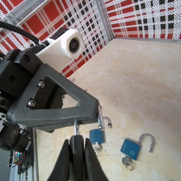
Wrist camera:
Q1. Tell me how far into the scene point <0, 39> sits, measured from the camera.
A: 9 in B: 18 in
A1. B

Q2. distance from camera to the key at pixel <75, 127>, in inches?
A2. 4 in

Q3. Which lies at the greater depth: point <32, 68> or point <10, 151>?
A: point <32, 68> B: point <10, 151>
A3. B

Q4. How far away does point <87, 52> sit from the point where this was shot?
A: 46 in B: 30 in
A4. B

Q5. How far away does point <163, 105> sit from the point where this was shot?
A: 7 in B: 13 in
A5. B

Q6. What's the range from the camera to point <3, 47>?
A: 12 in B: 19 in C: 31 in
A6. B

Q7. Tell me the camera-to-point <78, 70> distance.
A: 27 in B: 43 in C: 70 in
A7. A

